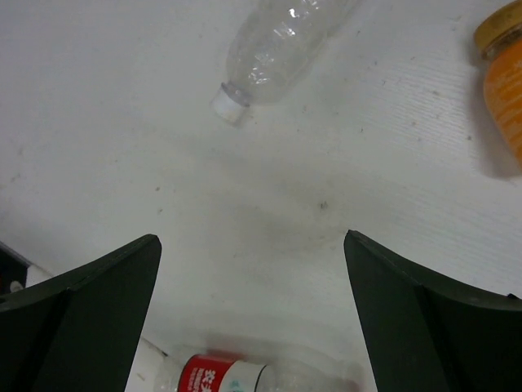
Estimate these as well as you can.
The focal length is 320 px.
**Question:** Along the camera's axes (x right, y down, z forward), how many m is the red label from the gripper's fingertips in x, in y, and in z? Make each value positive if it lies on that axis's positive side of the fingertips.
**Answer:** -0.058, 0.169, 0.198

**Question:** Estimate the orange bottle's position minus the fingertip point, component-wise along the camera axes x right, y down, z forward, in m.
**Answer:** 0.168, -0.131, 0.069

